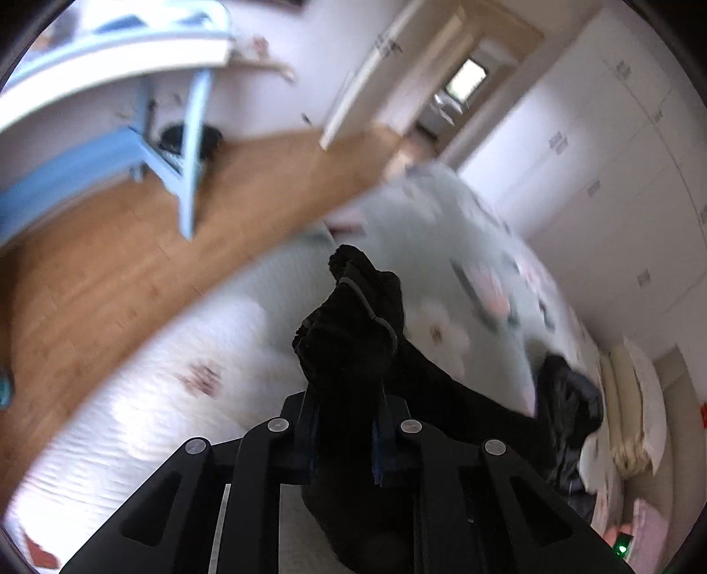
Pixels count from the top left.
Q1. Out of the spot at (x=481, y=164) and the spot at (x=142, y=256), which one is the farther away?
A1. the spot at (x=481, y=164)

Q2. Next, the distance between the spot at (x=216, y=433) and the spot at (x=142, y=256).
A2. 32.5in

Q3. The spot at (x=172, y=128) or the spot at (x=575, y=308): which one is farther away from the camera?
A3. the spot at (x=575, y=308)

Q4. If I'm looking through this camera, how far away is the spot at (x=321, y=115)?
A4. 69.0in

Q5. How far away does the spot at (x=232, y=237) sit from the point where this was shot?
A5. 36.8in

